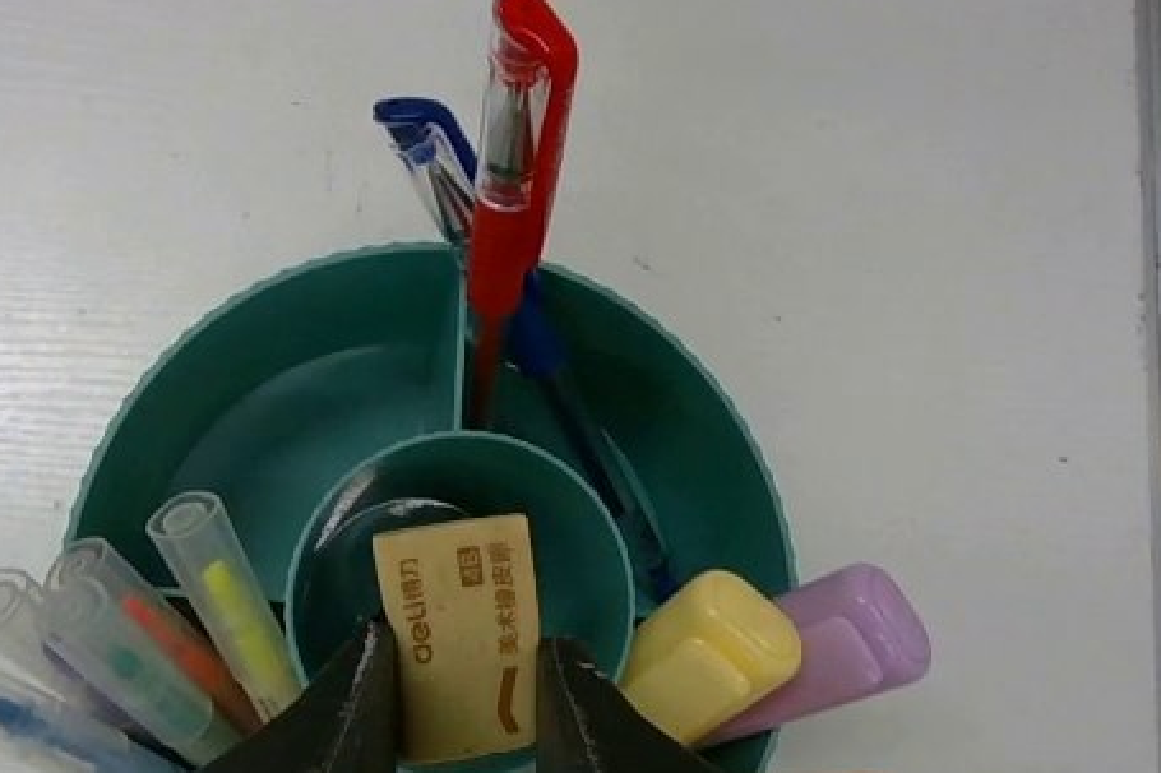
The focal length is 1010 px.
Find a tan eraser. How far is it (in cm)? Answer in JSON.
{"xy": [455, 580], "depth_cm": 13.6}
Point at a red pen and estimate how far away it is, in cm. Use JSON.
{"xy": [529, 85], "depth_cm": 13.9}
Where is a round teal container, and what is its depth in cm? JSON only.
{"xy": [307, 401], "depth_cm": 26.9}
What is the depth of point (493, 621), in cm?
13.8
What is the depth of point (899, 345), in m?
0.322
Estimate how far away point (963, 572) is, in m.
0.317
